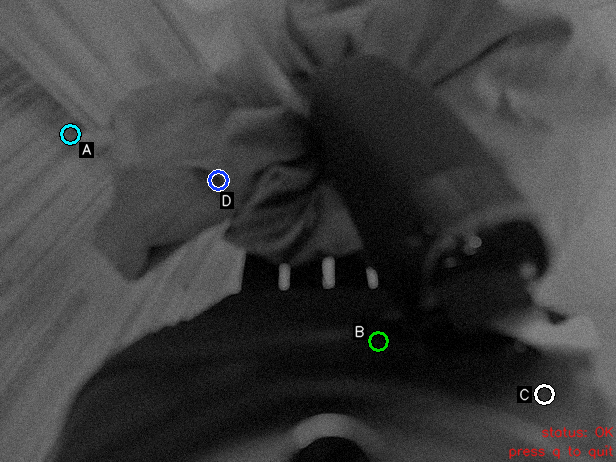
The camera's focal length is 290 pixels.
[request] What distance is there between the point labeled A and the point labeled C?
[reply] 820 mm
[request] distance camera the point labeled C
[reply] 47 mm
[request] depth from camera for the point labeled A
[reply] 619 mm
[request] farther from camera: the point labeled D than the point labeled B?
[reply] yes
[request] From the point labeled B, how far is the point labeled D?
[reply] 70 mm
